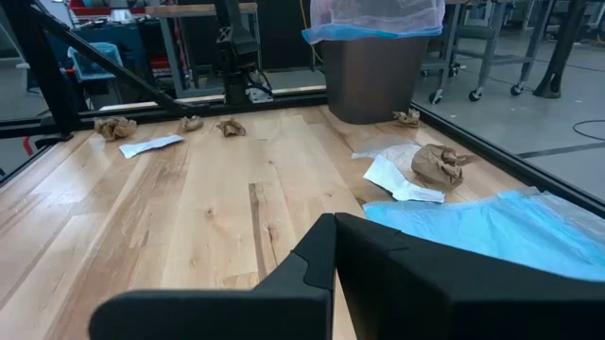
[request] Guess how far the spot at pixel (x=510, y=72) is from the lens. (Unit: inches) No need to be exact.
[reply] about 150 inches
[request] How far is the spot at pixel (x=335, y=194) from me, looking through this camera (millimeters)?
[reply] about 408 millimeters
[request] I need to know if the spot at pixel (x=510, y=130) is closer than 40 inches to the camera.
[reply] no
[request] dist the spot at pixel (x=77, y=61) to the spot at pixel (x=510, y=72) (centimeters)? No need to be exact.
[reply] about 458 centimeters
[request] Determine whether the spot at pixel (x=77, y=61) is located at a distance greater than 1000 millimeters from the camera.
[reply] yes
